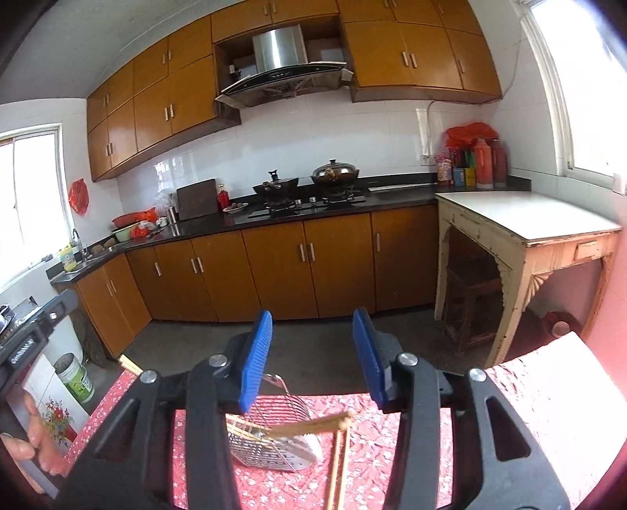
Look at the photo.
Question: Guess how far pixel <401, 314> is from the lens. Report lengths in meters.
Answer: ~1.53 m

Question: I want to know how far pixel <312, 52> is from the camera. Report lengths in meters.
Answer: ~1.39 m

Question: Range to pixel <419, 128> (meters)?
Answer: ~1.55 m

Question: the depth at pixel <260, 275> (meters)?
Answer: ~1.50 m

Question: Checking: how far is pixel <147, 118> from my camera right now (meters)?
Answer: ~1.33 m

